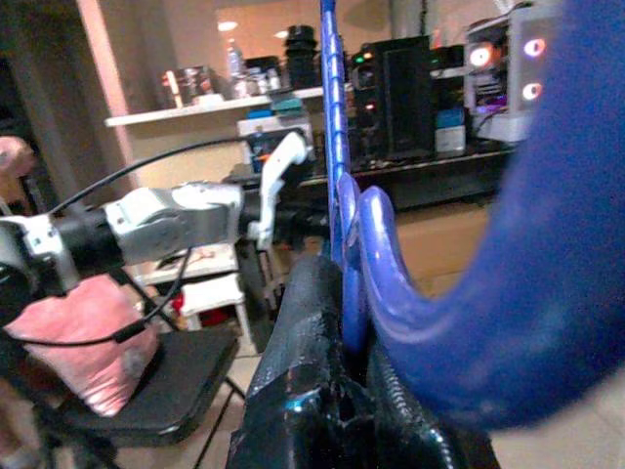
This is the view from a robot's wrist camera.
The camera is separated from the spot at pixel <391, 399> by 0.063 m.
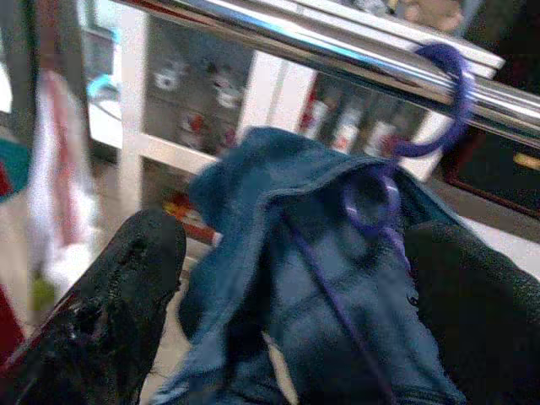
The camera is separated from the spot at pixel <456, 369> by 0.076 m.
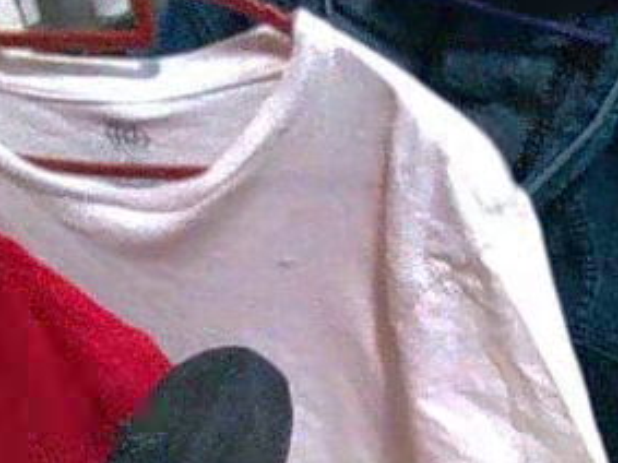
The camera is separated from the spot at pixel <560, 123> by 0.429 m.
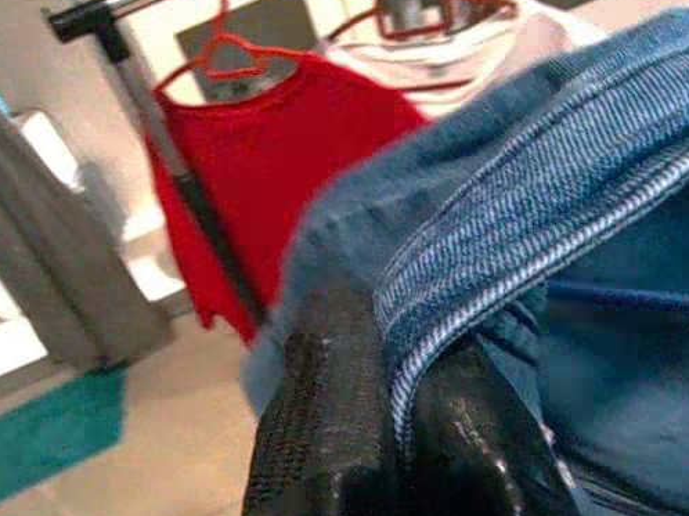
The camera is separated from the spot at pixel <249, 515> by 0.060 m.
